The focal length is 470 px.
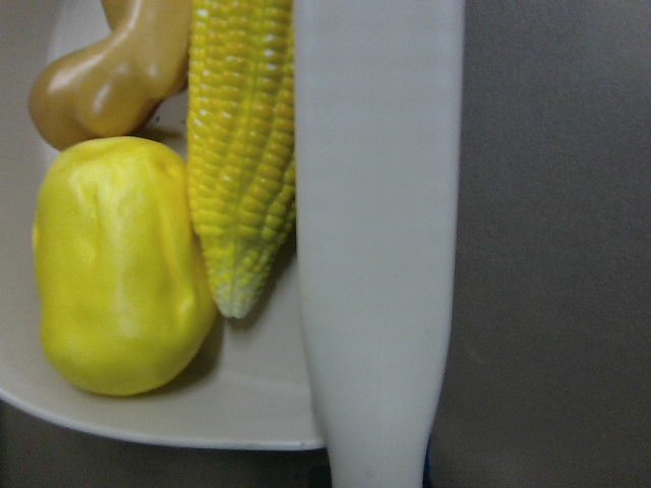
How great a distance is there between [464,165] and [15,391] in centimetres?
17.4

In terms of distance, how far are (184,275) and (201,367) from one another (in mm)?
47

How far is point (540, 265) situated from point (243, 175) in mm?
105

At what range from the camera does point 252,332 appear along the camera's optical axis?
187 mm

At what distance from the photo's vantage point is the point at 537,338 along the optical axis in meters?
0.163

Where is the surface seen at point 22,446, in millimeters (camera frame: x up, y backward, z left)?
(-116, -265, 172)

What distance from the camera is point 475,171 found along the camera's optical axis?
6.66 inches

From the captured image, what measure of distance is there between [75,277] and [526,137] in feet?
0.519

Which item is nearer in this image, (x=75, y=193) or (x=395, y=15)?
(x=395, y=15)

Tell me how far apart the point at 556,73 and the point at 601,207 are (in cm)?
4.7

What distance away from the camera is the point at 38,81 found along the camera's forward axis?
0.173m

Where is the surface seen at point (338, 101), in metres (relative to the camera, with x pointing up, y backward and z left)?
(0.030, -0.099, -0.002)

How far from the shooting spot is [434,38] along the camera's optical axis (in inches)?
3.77

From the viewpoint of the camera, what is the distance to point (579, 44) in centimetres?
15.5

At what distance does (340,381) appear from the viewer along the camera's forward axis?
10.9 centimetres

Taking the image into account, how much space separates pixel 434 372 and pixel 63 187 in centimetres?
12.8

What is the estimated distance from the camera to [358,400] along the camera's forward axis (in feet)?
0.357

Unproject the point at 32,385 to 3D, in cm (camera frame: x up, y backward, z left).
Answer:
(-5.0, -16.2, 10.2)

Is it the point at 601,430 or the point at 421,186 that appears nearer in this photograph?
the point at 421,186

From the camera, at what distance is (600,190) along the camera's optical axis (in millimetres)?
154

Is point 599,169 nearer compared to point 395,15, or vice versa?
point 395,15
